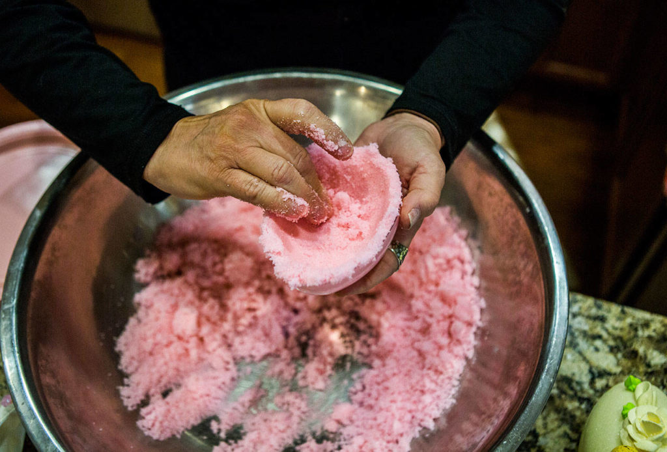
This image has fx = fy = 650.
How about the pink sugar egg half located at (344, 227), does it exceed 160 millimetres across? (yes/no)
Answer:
No.
